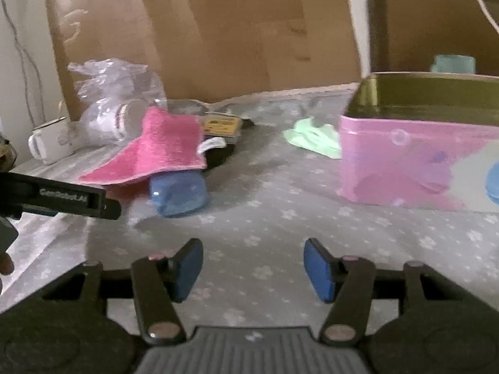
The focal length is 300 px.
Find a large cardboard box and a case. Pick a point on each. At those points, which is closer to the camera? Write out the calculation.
Large cardboard box: at (203, 10), depth ≈ 50.1 cm
Case: at (179, 192), depth ≈ 24.6 cm
Compare the depths: 24.6 < 50.1
Closer to the camera: case
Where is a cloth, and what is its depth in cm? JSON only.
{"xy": [155, 154], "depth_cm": 28.1}
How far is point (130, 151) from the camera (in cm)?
35.8
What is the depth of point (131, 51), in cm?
57.2
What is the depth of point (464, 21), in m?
0.373
